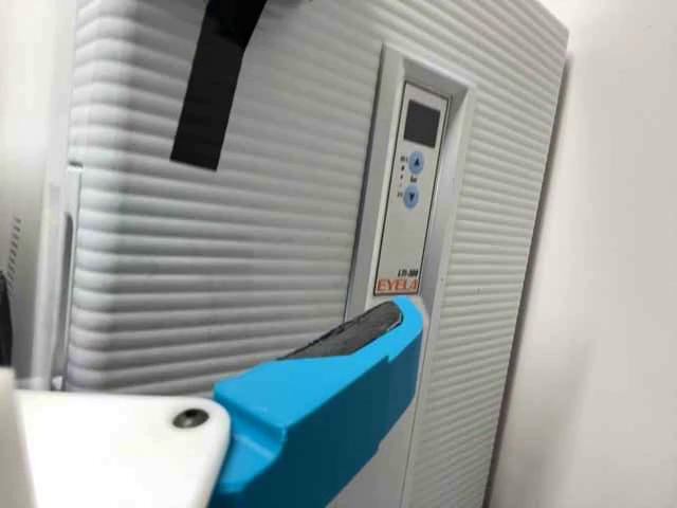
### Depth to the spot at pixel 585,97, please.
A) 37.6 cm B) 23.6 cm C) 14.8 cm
A

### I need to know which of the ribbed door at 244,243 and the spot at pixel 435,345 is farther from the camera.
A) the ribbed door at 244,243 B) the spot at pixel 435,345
B

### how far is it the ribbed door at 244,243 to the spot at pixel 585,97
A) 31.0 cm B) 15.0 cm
A

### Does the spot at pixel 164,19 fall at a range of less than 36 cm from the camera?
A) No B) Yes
B

